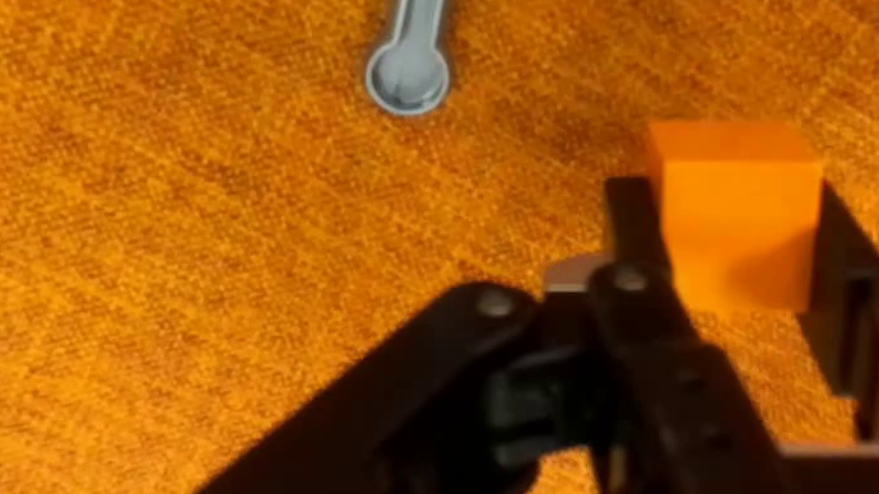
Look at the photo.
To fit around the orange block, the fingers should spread 1.0 inches.
